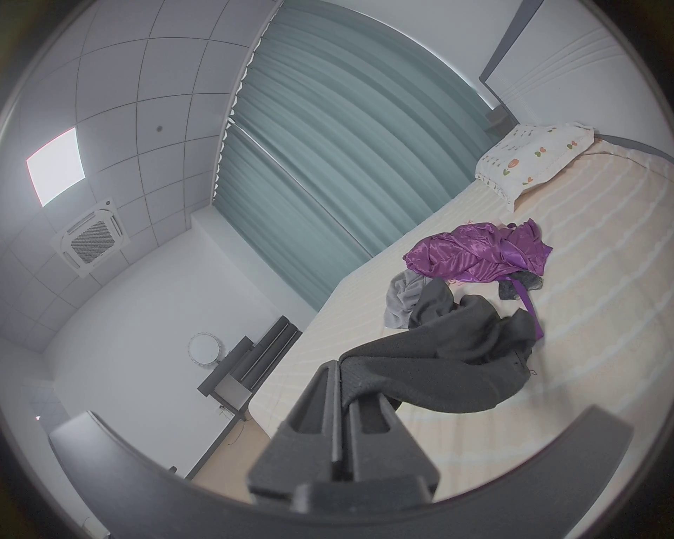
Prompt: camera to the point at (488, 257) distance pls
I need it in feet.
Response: Around 1 foot.

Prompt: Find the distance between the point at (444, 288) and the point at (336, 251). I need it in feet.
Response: Around 6 feet.

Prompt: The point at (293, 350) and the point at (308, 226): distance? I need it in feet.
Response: Around 5 feet.

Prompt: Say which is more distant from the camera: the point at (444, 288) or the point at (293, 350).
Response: The point at (293, 350).

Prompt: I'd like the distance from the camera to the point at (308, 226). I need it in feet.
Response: Around 7 feet.

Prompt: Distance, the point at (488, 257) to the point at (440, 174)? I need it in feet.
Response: Around 4 feet.

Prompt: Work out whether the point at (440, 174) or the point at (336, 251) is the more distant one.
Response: The point at (336, 251).

